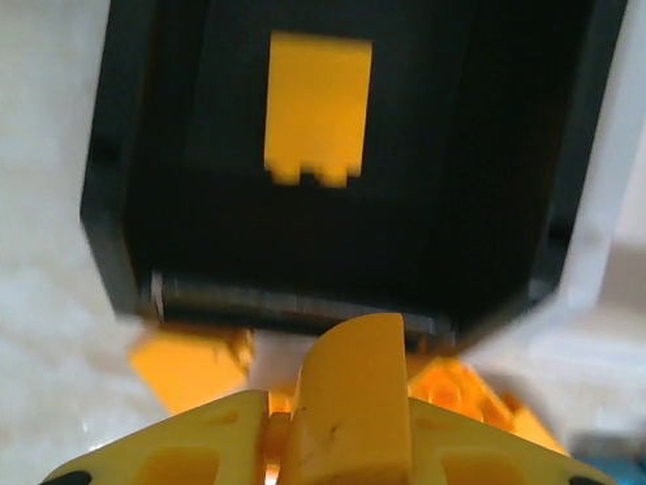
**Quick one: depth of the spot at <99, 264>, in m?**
0.135 meters.

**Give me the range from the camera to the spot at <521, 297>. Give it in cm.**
13.8 centimeters.

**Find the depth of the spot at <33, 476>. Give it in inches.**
8.1 inches.

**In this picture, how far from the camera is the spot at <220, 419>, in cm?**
8.1 centimeters.

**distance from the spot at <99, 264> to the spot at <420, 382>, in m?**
0.124 meters.

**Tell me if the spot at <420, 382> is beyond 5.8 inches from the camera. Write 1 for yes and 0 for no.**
1

